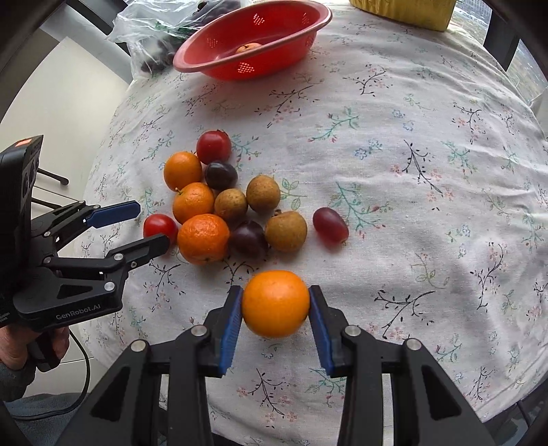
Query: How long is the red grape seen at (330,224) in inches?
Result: Roughly 1 in.
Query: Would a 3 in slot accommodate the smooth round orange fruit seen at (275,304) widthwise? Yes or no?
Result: Yes.
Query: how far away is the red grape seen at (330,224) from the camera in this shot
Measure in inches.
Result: Roughly 5 in.
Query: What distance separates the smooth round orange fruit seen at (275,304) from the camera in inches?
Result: Roughly 4 in.
